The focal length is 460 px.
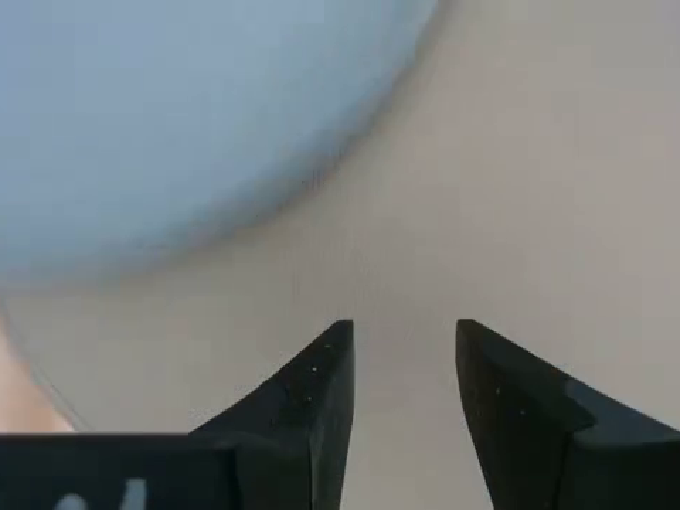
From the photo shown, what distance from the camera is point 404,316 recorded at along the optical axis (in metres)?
0.144

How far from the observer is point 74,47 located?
0.140 meters

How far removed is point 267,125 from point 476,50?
0.228 feet

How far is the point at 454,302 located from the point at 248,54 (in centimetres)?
9.8

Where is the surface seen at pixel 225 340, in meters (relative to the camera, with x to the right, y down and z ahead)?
(-0.035, 0.026, 0.142)

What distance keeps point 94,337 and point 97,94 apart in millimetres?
72

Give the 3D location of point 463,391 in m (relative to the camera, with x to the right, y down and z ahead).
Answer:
(0.027, 0.029, 0.097)

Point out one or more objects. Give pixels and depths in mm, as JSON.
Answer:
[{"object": "mat", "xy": [597, 199], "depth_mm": 144}, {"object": "plate", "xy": [129, 115], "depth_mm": 139}]

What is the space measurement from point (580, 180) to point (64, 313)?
16.3 centimetres

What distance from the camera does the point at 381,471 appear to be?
144mm

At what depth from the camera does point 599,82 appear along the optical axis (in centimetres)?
14.3

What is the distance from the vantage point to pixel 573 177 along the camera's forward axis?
14.3 centimetres

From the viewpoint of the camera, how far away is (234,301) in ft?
0.466

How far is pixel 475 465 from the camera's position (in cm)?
14.3

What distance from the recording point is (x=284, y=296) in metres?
0.143
